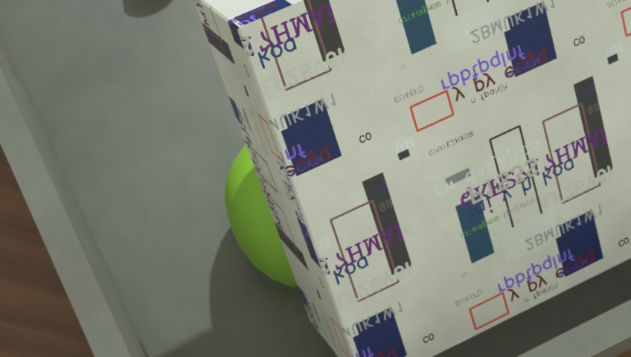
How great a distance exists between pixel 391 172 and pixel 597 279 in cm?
18.0

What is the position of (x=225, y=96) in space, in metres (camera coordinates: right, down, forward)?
(-0.045, -0.041, 0.639)

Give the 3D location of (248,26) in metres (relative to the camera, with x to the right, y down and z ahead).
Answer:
(-0.023, -0.052, 0.437)

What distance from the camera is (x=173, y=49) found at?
0.65 metres

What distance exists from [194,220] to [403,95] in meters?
0.19

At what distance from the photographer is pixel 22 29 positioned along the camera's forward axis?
65.0cm

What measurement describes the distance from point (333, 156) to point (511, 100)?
0.242 ft

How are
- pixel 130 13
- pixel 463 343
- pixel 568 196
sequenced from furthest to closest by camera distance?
pixel 130 13
pixel 463 343
pixel 568 196

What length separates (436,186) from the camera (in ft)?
1.59

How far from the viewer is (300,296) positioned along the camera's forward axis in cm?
60.9

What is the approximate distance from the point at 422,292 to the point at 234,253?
0.14 meters

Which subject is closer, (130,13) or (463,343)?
(463,343)

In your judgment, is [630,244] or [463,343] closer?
[630,244]

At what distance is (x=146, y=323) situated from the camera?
606 mm

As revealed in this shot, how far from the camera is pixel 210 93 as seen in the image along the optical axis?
0.64 m

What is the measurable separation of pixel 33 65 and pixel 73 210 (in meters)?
0.12

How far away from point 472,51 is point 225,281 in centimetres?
19.8

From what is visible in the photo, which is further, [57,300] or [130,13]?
[130,13]

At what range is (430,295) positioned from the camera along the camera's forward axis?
501 mm

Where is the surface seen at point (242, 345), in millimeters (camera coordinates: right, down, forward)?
(-35, 79, 603)

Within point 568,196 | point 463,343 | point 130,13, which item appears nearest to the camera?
point 568,196

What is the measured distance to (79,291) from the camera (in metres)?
0.49

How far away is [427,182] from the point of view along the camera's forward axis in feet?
1.58
